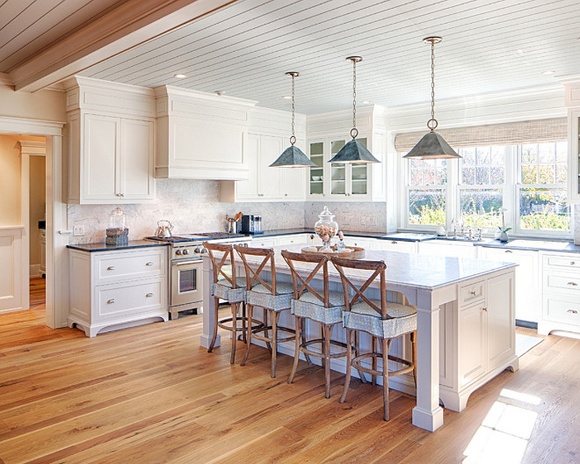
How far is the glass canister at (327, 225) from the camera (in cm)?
407.8
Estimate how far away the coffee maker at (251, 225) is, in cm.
649.6
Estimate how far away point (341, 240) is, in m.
4.25
